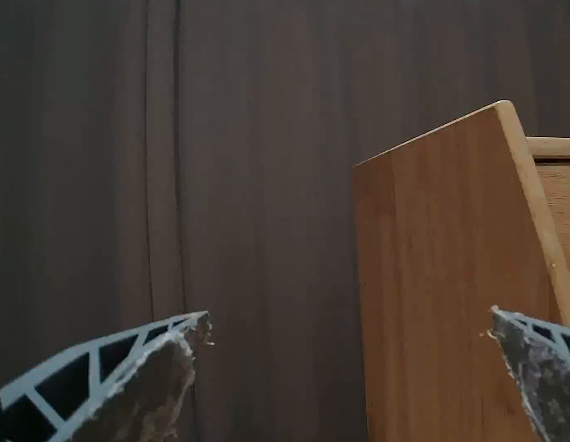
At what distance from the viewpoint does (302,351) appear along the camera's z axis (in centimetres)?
98.6

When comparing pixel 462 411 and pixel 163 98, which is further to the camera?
pixel 163 98

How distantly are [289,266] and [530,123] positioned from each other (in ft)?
2.800

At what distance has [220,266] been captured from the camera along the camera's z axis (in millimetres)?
978

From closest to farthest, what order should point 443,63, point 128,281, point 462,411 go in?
point 462,411
point 128,281
point 443,63

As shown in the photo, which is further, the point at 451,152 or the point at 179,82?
the point at 179,82

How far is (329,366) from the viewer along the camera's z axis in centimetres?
99.1

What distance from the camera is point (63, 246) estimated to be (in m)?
0.943

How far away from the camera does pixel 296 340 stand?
3.235 feet

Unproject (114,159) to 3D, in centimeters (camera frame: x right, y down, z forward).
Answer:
(-39.5, -14.1, 95.8)

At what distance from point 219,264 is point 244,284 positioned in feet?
0.250

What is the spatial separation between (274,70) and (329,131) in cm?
20.9

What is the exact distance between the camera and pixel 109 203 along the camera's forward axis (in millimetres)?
956

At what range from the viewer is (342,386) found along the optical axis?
0.993 m

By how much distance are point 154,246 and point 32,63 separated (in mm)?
539

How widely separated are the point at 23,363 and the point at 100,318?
0.719ft

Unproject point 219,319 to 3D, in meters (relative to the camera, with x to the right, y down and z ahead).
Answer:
(-0.158, 0.231, 0.970)

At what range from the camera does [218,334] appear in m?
0.967

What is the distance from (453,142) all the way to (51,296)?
3.160 ft

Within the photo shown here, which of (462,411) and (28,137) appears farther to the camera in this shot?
(28,137)

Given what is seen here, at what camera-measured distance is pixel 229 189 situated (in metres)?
0.995

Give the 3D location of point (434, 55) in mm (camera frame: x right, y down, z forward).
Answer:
(431, -492, 1104)

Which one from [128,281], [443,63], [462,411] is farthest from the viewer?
[443,63]
